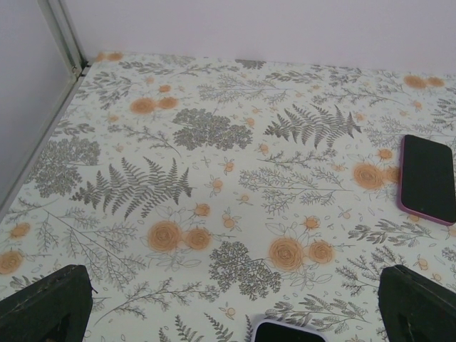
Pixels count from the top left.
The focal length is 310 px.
Q: Relative to where the hand is now, is the phone case at (x=265, y=320) left or right?
A: right
Q: Tell me whether the lilac silicone case at (x=403, y=208) sits left of the fingers. Yes or no?
A: no
Q: Report the distance the lilac silicone case at (x=403, y=208) lies ahead of the fingertips along the gripper's heading.
A: about 10.6 inches
Q: If we only count the gripper's forward direction, how far is the phone case at (x=265, y=320) from the fingertips?
A: about 5.7 inches
Q: According to the camera on the gripper, do we move up or down to point at the phone case at (x=265, y=320)?
A: down
